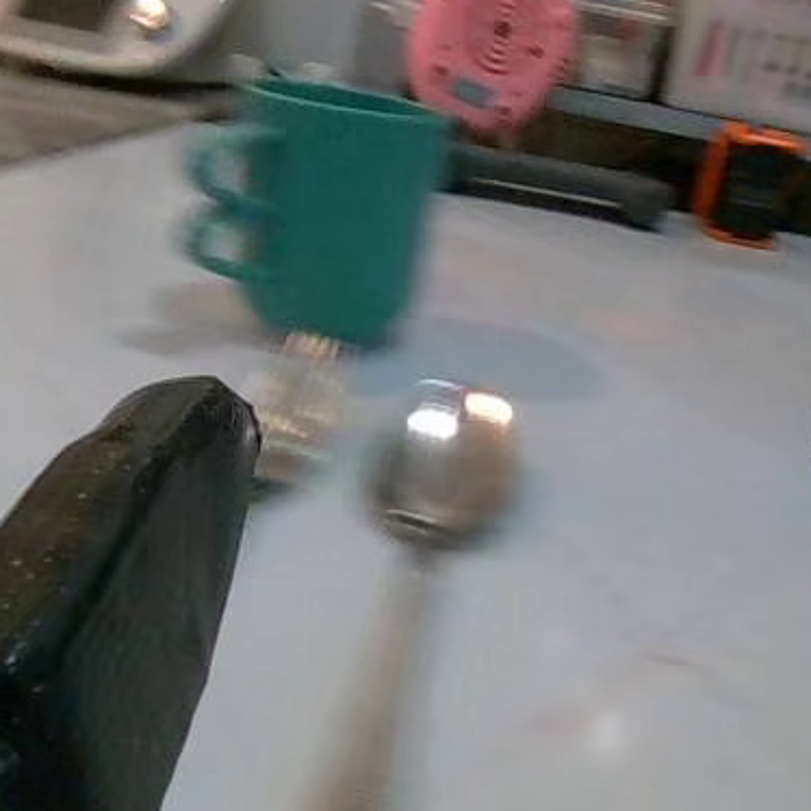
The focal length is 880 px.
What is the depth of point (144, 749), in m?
0.071
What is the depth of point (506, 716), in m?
0.186
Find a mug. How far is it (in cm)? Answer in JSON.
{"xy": [332, 135], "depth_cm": 30.7}
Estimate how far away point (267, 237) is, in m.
0.320
